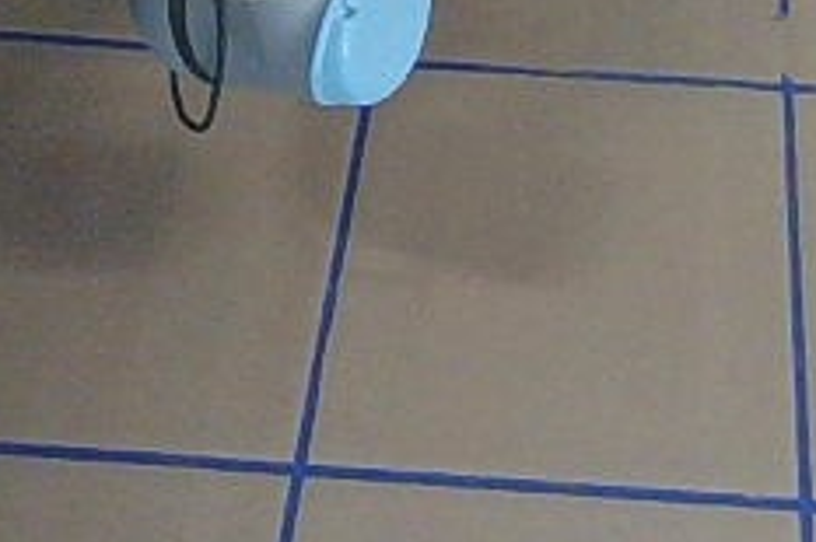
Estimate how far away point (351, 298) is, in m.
1.108
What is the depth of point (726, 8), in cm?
129.3
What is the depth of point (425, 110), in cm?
122.0
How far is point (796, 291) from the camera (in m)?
1.112
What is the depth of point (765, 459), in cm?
102.6
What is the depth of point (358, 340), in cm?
108.7
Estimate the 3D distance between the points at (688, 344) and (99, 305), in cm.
50.3
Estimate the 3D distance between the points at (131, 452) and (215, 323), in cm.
12.3
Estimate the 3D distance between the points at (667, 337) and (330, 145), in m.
0.359
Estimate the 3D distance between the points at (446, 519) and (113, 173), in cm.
44.9
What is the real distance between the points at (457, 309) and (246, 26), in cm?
36.5
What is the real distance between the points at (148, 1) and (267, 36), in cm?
10.9
